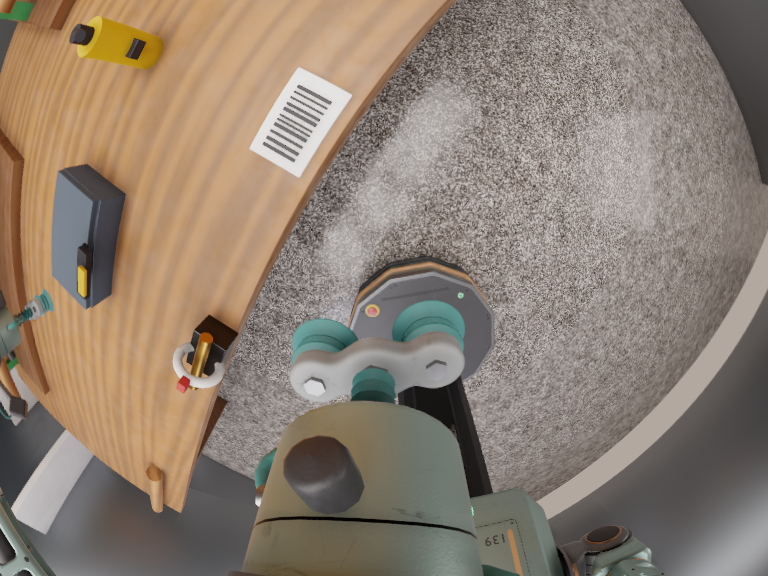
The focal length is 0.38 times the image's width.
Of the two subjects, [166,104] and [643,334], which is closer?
[166,104]

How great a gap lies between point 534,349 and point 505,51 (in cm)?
141.1

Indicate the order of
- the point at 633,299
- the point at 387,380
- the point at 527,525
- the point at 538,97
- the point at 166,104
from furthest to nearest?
the point at 633,299 → the point at 538,97 → the point at 527,525 → the point at 166,104 → the point at 387,380

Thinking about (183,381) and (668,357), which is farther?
(668,357)

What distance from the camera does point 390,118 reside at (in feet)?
3.17

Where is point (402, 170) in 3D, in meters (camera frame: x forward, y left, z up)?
(1.049, -0.070, 0.444)

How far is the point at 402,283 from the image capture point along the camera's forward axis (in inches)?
37.88

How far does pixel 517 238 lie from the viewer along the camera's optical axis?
45.21 inches

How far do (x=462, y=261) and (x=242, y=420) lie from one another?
1.66 metres

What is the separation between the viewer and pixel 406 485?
45 mm

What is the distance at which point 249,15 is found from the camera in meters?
0.24

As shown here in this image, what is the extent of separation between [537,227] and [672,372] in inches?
80.91

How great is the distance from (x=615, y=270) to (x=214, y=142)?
1.68 meters

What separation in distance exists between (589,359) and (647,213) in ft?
2.97

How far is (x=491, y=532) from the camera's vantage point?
32.3 cm

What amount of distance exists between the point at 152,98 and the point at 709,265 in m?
2.80

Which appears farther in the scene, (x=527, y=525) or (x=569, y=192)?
(x=569, y=192)

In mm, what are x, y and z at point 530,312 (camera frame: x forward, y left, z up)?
(1294, -706, -118)

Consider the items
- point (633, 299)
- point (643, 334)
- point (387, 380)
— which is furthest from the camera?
point (643, 334)

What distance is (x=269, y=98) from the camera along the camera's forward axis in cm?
29.0

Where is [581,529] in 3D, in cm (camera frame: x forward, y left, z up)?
(210.6, -238.5, -291.7)

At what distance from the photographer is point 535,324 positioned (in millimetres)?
1322

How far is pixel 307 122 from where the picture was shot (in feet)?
0.98
